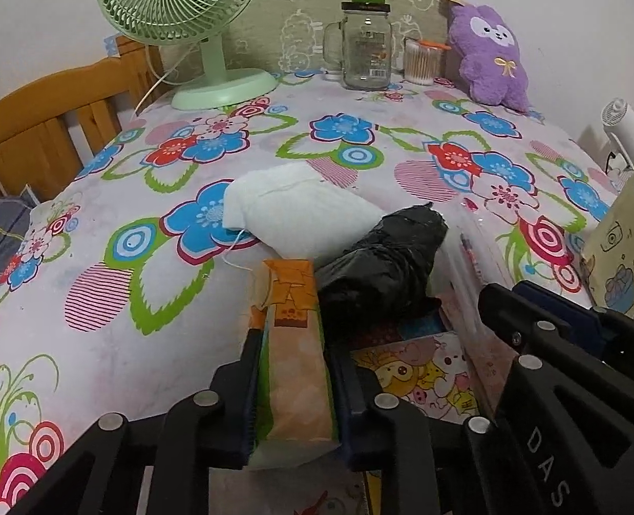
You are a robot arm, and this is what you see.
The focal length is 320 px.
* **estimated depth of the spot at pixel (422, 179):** 0.255 meters
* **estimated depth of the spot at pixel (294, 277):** 0.115 meters
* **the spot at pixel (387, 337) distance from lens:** 0.156 meters
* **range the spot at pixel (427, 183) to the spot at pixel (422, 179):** 0.007 meters
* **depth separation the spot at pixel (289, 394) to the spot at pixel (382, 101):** 0.312 meters
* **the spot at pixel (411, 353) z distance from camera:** 0.122 meters
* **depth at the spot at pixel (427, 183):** 0.251 meters
